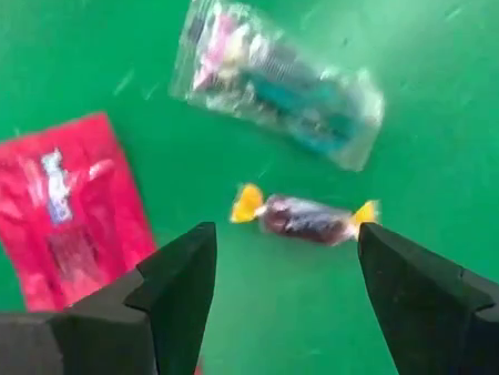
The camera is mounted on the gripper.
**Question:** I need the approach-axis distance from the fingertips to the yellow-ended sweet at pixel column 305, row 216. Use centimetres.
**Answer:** 3.4 centimetres

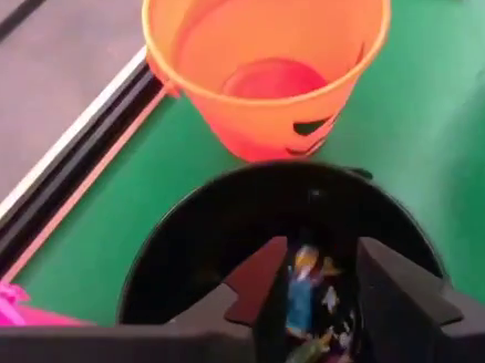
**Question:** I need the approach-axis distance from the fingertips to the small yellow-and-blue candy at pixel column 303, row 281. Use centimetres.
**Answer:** 12.4 centimetres

